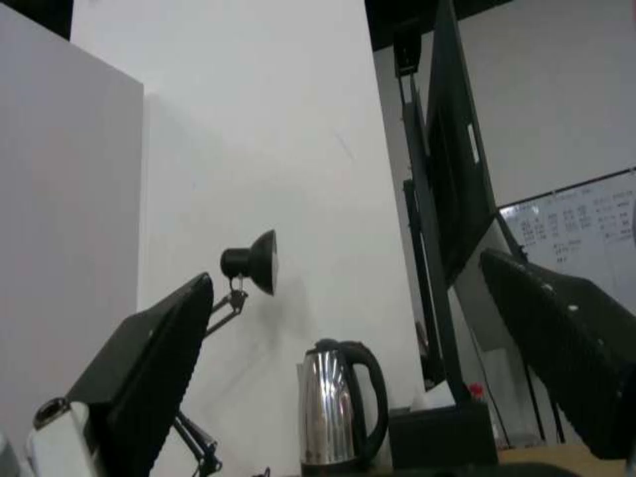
**Question:** Of pixel (548, 83) and pixel (411, 380), which is a longer way from the camera?
**Answer:** pixel (548, 83)

**Question:** How far into the scene is pixel (541, 72), counting from the camera in inches?
**Answer:** around 99.9 inches

**Question:** Pixel (207, 438) closer than 20 inches to the lens?
**Answer:** nope

**Question:** How far is pixel (411, 380) away from pixel (548, 83) in inches?
**Answer:** around 102.7 inches

**Question:** I need to know if pixel (238, 436) is closer than 63 inches to the camera.
**Answer:** yep

**Question:** Camera-wise, pixel (275, 440) or pixel (173, 37), which is closer?
**Answer:** pixel (275, 440)

